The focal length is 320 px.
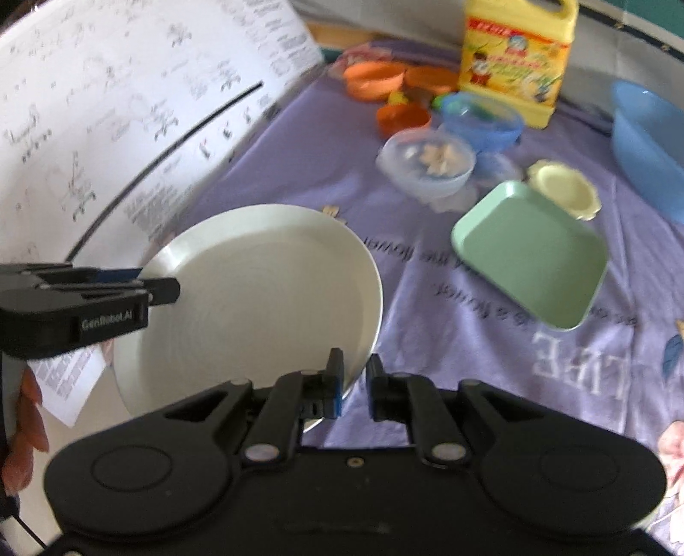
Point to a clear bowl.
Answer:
(428, 162)

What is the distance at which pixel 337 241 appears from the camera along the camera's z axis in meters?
0.19

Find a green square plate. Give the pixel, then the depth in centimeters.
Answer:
(531, 256), 25.8 centimeters

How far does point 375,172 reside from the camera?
1.098ft

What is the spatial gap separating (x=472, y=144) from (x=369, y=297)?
0.877ft

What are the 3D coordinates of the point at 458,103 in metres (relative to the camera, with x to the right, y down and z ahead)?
(0.148, -0.226, 0.347)

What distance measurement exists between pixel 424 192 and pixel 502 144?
0.13 m

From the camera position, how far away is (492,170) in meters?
0.32

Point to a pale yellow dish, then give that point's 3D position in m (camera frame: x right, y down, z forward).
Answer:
[565, 190], at (0.262, -0.105, 0.297)

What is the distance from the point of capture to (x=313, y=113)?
41.8 centimetres

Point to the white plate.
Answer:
(265, 299)

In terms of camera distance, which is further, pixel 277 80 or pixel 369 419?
pixel 277 80

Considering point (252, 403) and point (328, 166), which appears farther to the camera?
point (328, 166)

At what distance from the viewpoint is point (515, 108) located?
0.36 meters

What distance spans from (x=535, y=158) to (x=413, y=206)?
7.72 inches

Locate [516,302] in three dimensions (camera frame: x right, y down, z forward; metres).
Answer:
(0.144, 0.020, 0.236)

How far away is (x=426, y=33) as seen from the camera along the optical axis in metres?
0.41

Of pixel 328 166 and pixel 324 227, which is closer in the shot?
pixel 324 227

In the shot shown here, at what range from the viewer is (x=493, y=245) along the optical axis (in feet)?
0.88

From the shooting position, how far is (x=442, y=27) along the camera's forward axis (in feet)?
1.28

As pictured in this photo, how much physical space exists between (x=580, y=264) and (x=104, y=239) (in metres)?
0.52
